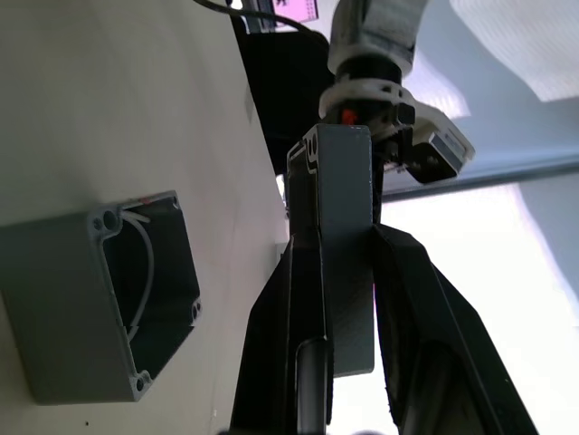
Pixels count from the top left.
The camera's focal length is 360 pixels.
### How far would I have to move to get from the spot at (43, 355) to the spot at (311, 130) in a straight line?
(1) 2.9 cm (2) 13.4 cm (3) 1.4 cm (4) 6.3 cm
(2)

### Please tell me the depth of the lid @ (346, 245) as seen from the camera.
(1) 28.4 cm (2) 20.0 cm (3) 14.1 cm (4) 9.9 cm
(4)

### How far does the camera sit from the spot at (179, 286)?
(1) 19.2 cm (2) 41.2 cm (3) 88.1 cm
(1)

### Which is farther away in this picture, the spot at (311, 130) or the spot at (43, 355)?
(1) the spot at (311, 130) (2) the spot at (43, 355)
(2)

### I need to know: is the box @ (113, 298) nearer the camera than the spot at (55, 419) is?
(1) Yes (2) No
(1)

